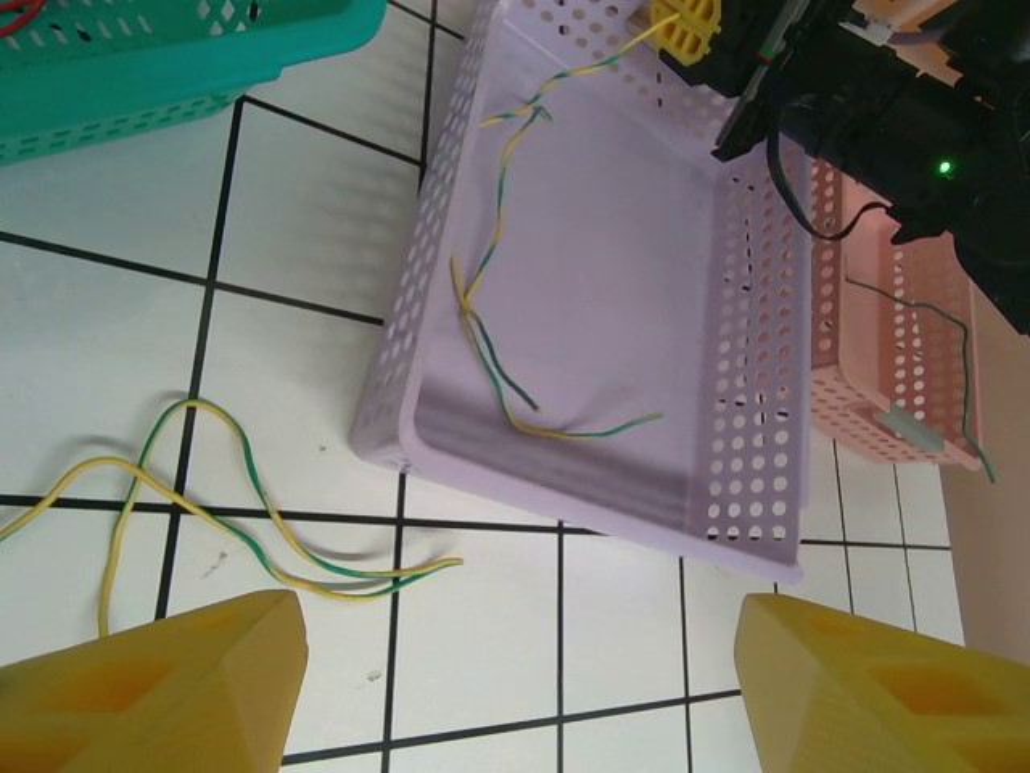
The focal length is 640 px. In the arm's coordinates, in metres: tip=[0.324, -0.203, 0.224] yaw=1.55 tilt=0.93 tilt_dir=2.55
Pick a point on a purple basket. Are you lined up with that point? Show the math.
Purple basket: pixel (644, 274)
Going straight down, the gripper lands at: (215, 588)
Error right in the picture ≈ 0.252 m
Error up in the picture ≈ 0.209 m
Picture right, in the arm's axes = (cos(yaw), sin(yaw)) = (cos(1.55), sin(1.55)) = (0.021, 1.000)
Picture up, in the arm's axes = (-sin(yaw), cos(yaw)) = (-1.000, 0.021)
Move = error right · picture right + error up · picture up = 0.252 · (0.021, 1.000) + 0.209 · (-1.000, 0.021) = (-0.204, 0.256) m
Target = tip + move = (0.324, -0.203) + (-0.204, 0.256) = (0.120, 0.053) m
Length of the move = √((-0.204)² + 0.256²) = 0.327 m
Lined up (within 0.02 m)? 0.327 ≥ 0.02, so no
